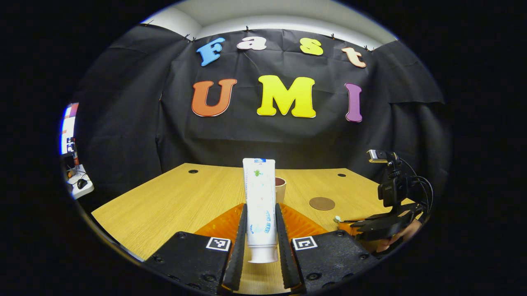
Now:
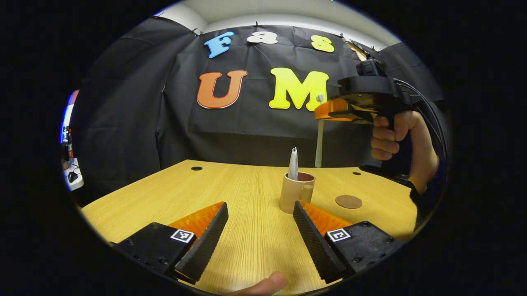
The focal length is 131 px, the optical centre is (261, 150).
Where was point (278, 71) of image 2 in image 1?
[265, 78]
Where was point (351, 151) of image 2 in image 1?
[337, 154]
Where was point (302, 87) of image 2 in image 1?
[288, 94]
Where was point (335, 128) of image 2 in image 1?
[320, 132]
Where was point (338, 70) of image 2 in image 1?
[326, 74]
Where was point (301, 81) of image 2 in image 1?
[287, 88]
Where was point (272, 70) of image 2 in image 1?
[260, 78]
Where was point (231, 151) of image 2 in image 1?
[224, 155]
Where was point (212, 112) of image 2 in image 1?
[205, 119]
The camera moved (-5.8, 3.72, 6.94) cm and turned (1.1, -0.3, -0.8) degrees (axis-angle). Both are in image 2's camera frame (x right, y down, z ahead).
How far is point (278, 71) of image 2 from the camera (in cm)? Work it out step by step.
Match in image 1: (265, 78)
Lens distortion: too large to triangulate
Depth by eye ≈ 62.1 cm
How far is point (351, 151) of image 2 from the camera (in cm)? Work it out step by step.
Match in image 1: (337, 154)
Lens distortion: too large to triangulate
Depth by eye ≈ 66.0 cm
